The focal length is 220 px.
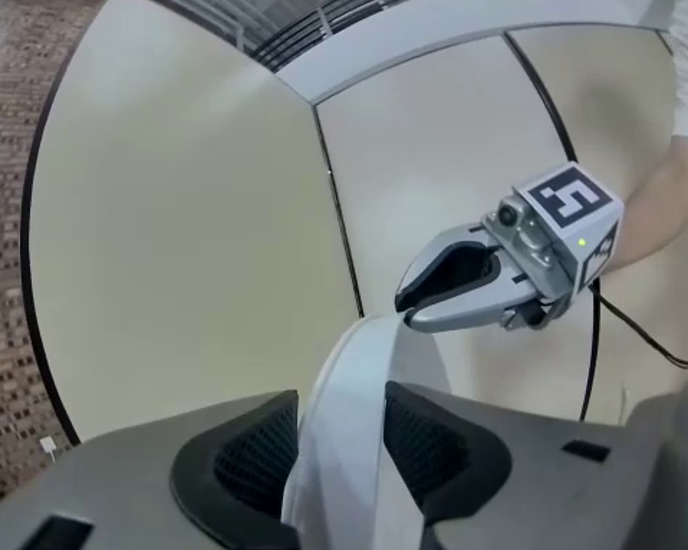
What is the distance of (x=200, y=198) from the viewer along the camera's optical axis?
359 mm

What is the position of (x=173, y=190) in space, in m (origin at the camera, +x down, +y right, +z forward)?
(-0.152, -0.299, 0.310)

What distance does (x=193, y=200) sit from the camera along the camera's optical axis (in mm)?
345

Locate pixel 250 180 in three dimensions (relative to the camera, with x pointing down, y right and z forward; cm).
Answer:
(-23.3, -22.6, 48.4)

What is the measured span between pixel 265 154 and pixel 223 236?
29.7 centimetres

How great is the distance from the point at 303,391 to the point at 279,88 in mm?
1014

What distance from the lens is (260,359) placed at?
0.42 m

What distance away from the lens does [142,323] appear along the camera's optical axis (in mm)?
240

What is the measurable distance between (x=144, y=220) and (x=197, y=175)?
0.15 m

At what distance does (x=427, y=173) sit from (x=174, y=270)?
2.564ft

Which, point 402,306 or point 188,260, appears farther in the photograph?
point 188,260

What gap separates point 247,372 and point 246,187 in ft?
1.35

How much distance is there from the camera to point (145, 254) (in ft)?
0.85

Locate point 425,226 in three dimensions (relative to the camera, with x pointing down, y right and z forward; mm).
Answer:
(-173, 288, 733)

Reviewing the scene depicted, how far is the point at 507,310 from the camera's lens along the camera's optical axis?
125 mm

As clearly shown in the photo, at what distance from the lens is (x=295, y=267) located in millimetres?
577

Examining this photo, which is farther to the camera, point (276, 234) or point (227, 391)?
point (276, 234)

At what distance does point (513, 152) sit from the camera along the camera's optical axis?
22.11 inches

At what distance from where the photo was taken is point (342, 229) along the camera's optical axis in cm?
86.9

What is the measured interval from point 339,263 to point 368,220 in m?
0.20

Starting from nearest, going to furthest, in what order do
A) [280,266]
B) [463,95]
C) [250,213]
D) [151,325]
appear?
[151,325], [250,213], [280,266], [463,95]

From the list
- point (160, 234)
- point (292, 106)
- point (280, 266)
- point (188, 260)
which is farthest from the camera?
point (292, 106)

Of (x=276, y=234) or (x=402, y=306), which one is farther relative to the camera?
(x=276, y=234)
